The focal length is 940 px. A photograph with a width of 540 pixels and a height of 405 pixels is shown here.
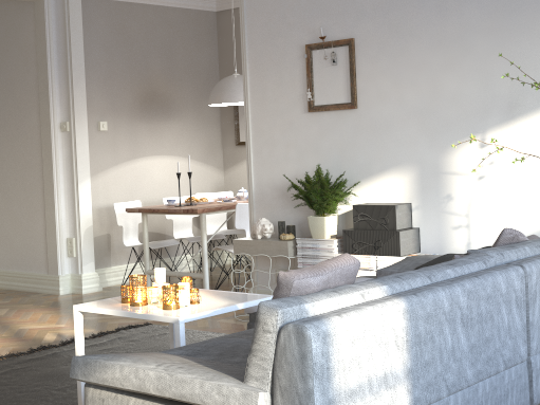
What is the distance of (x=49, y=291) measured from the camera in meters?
8.25

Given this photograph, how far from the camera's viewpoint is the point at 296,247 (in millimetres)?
6439

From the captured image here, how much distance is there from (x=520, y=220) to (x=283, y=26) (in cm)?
215

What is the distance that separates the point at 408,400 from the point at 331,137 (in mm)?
3428

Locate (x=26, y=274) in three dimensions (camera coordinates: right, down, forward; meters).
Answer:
(-2.23, 0.66, 8.48)

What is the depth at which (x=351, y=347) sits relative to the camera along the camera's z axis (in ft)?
9.65

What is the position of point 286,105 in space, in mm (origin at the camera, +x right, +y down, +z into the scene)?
(118, -690, 6666)

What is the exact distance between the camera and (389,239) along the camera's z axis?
234 inches

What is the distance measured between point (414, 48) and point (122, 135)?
364cm

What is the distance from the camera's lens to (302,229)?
666 centimetres

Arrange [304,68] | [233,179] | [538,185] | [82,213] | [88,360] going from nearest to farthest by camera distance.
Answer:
[88,360] < [538,185] < [304,68] < [82,213] < [233,179]

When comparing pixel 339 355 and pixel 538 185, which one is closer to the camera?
pixel 339 355

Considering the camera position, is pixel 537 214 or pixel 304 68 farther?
pixel 304 68

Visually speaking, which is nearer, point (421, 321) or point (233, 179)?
point (421, 321)

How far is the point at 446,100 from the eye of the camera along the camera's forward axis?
5.90 meters

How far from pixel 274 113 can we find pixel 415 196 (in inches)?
49.7

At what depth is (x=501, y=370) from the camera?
375 cm

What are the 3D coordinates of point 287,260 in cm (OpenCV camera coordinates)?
(13, 42, 677)

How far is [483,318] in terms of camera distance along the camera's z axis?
3631 mm

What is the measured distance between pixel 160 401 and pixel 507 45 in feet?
11.1

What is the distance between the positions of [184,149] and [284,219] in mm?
2940

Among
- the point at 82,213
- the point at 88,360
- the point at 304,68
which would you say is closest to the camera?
the point at 88,360

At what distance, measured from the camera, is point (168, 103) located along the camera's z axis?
30.4ft
